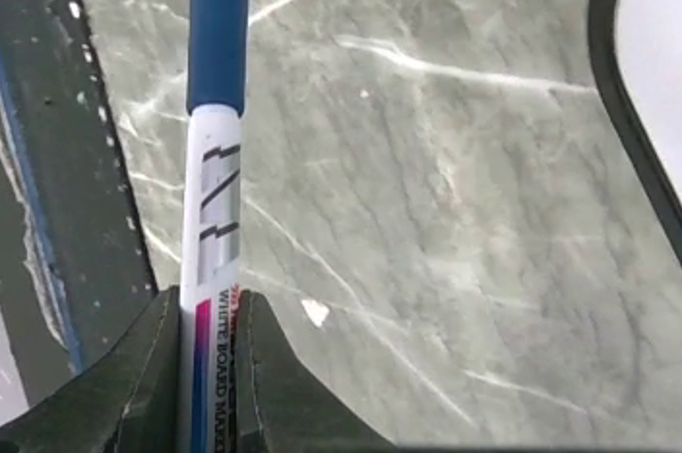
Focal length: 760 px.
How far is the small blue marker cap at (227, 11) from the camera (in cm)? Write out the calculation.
Real size ≈ 1.1 cm
Edges: (191, 11), (247, 12)
Apparent size = √((247 - 191)² + (12 - 11)²) = 56 px
Distance from the camera = focal length · real size / apparent size = 760 · 1.1 / 56 = 14.9 cm
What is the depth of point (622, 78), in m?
0.13
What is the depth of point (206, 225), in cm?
13.0
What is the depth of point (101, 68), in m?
0.28
